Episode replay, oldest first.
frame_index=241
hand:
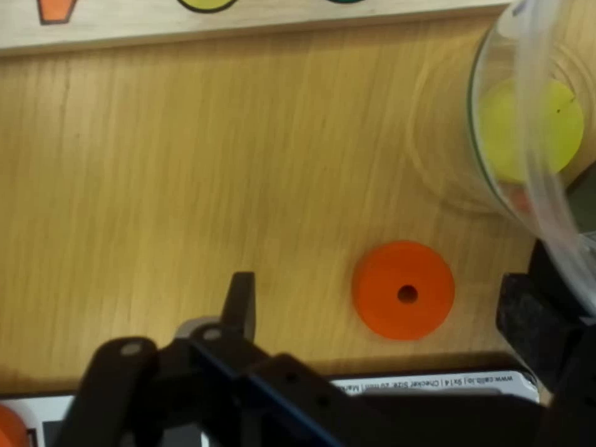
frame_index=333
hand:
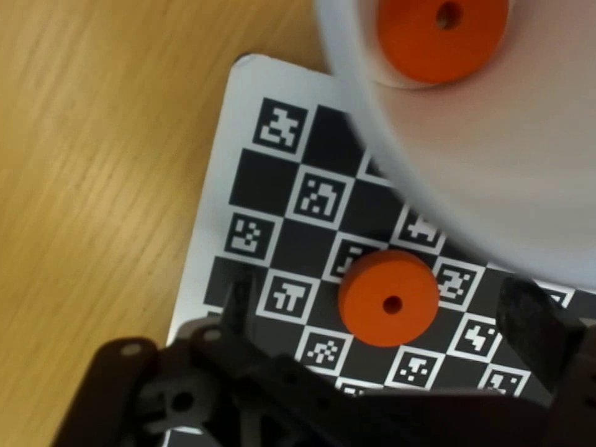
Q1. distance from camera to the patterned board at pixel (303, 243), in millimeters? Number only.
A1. 165

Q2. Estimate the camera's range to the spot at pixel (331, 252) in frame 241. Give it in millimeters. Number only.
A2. 172

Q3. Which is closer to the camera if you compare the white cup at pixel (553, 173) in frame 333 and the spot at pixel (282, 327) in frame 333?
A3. white cup at pixel (553, 173) in frame 333

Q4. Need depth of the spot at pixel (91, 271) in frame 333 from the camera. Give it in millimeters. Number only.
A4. 174

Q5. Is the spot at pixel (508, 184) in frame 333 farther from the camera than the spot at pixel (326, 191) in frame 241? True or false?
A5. false

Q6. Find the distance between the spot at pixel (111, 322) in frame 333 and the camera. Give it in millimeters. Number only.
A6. 183

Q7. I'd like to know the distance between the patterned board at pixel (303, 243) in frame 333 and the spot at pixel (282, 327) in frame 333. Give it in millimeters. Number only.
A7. 36

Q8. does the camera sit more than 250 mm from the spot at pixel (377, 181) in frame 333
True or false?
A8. false

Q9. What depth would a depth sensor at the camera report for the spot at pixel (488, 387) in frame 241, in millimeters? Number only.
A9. 174

